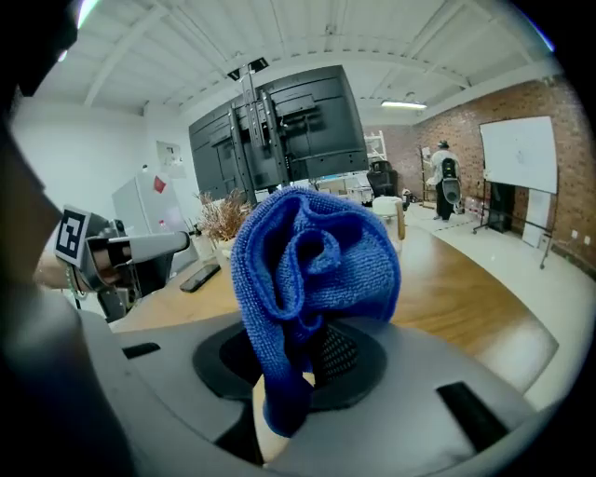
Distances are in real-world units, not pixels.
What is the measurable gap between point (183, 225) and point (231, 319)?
2.04 metres

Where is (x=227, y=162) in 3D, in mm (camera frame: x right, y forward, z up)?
(-442, 794, 486)

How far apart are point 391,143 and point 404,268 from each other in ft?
13.40

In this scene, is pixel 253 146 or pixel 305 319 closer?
pixel 305 319

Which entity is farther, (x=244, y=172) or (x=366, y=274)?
(x=244, y=172)

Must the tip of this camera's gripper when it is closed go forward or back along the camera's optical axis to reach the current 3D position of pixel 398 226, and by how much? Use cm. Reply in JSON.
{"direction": "forward", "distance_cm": 15.7}

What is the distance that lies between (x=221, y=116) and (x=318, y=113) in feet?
2.09

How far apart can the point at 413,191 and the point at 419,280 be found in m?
4.16

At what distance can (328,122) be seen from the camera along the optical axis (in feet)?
2.01

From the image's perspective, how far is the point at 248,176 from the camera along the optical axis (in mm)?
690

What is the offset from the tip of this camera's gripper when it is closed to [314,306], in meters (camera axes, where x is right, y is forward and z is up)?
(0.017, -0.033, 0.015)

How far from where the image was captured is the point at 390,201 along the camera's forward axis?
10.31 inches

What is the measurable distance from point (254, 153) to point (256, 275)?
2.810ft

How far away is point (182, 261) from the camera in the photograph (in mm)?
1254

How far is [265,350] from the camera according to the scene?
5.7 cm

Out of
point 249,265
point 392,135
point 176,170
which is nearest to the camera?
point 249,265

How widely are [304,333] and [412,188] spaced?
14.454ft

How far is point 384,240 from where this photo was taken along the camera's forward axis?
0.07 meters

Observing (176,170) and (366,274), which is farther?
(176,170)

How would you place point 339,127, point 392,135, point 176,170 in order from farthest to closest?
point 392,135
point 176,170
point 339,127

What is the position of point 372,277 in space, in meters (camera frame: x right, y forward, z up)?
(0.041, 0.070, -0.021)

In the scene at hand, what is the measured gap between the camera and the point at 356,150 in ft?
2.06

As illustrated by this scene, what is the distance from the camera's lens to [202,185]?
0.92 meters

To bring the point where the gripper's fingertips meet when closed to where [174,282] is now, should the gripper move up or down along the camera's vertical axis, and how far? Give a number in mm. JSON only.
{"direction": "down", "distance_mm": 116}

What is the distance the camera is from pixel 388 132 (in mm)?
2657

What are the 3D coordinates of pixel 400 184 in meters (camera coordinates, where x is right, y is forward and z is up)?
(2.718, 3.034, 1.372)

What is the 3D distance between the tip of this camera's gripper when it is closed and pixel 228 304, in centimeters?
26.1
